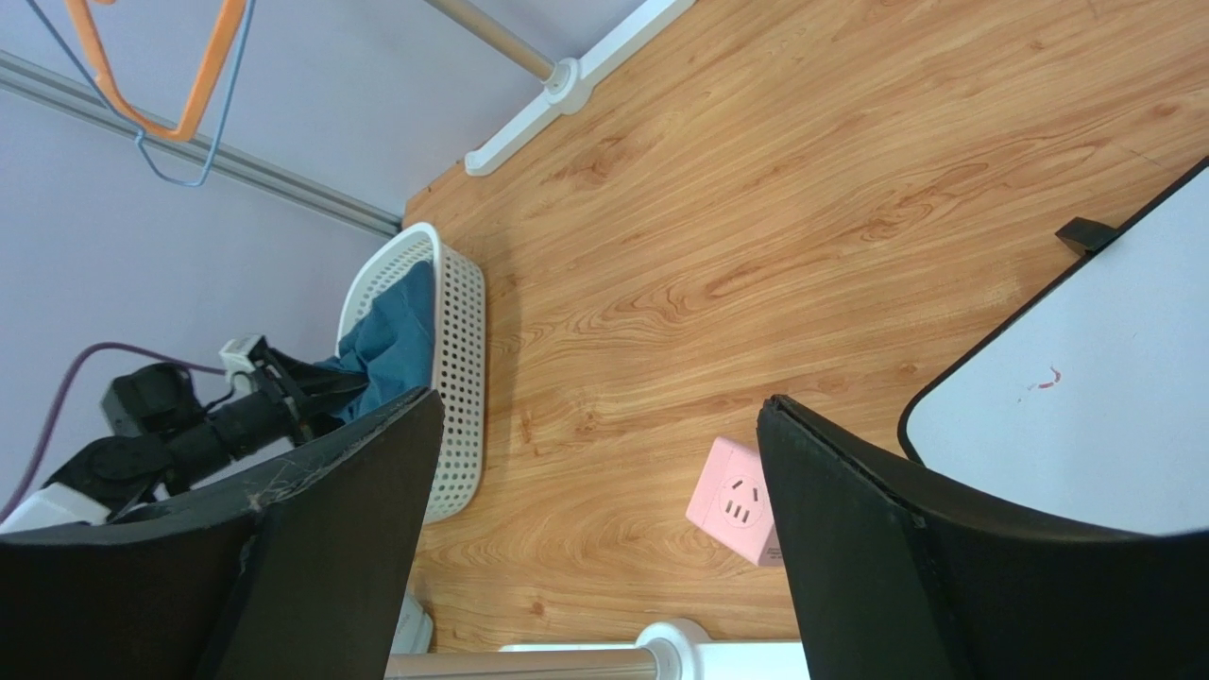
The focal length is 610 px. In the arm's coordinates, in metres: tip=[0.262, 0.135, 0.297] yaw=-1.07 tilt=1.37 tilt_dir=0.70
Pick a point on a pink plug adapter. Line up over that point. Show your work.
Pink plug adapter: at (728, 506)
Where the gripper would land: (958, 510)
Error right in the picture ≈ -0.108 m
Error up in the picture ≈ 0.008 m
Picture right, in the arm's axes = (cos(yaw), sin(yaw)) = (cos(-1.07), sin(-1.07)) = (0.480, -0.877)
Picture up, in the arm's axes = (-sin(yaw), cos(yaw)) = (0.877, 0.480)
Move = error right × picture right + error up × picture up = -0.108 × (0.480, -0.877) + 0.008 × (0.877, 0.480) = (-0.045, 0.099) m
Goal = tip + move = (0.262, 0.135) + (-0.045, 0.099) = (0.217, 0.234) m
Length of the move = √((-0.045)² + 0.099²) = 0.109 m
Lined up already (within 0.02 m)? 0.109 ≥ 0.02, so no
